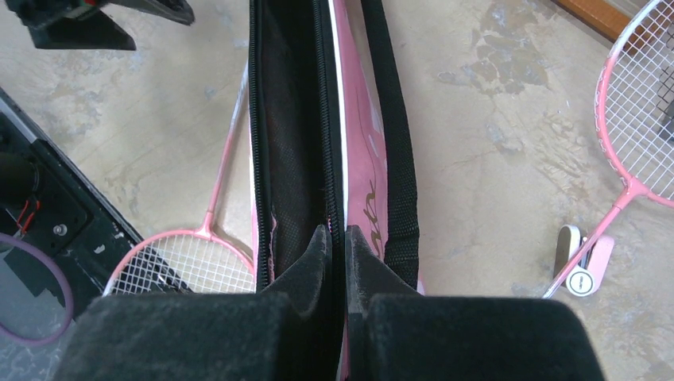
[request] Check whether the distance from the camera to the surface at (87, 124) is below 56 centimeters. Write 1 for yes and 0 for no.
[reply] 1
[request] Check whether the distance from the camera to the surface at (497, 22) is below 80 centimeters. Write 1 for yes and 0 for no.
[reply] 1
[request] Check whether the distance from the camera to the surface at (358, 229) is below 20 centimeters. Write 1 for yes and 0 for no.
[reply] 1
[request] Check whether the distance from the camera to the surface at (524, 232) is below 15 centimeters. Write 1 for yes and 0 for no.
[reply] 0
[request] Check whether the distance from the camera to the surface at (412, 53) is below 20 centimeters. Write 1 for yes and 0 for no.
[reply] 0
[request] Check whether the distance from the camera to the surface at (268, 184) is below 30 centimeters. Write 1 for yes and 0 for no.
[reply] 1
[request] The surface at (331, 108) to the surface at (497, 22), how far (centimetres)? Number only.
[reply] 31.3
